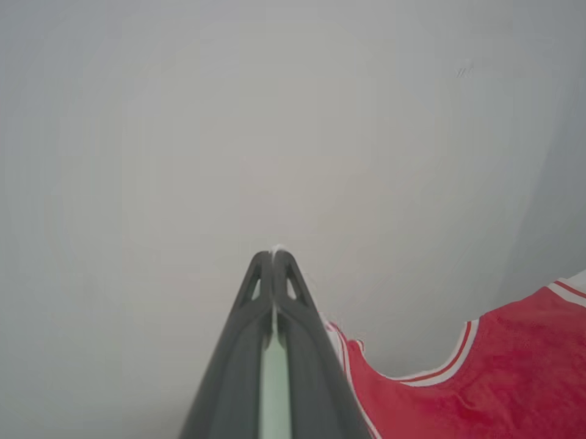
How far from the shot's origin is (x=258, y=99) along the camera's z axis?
35.5 centimetres

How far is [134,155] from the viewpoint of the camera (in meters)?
0.32

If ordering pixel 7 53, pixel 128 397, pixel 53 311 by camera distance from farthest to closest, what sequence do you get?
pixel 128 397, pixel 53 311, pixel 7 53

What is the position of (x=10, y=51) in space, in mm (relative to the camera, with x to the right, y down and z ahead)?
(-270, -161, 256)

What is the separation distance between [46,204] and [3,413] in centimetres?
34.7

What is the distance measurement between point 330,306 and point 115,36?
0.47m

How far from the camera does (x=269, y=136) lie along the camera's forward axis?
374mm

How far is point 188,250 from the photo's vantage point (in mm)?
382

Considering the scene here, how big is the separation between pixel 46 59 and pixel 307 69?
0.919 ft

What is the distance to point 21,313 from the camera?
0.34 metres

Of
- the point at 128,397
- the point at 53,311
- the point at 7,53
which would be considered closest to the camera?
the point at 7,53

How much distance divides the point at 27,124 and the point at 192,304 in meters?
0.28

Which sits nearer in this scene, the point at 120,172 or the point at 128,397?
the point at 120,172

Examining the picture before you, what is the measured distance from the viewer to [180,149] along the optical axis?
336 mm

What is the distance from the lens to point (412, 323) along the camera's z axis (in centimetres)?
58.1

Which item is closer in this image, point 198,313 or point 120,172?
point 120,172

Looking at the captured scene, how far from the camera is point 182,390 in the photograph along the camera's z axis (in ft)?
1.57

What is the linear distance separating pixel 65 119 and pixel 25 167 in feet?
0.22

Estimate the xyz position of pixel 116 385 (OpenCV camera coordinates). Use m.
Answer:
(-0.264, 0.249, 0.434)

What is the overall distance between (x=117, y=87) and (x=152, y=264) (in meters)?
0.21

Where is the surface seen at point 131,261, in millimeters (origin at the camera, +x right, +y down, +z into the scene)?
(-200, 52, 361)

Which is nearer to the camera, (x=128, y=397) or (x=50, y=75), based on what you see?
(x=50, y=75)

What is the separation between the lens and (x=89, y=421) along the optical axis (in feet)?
1.49
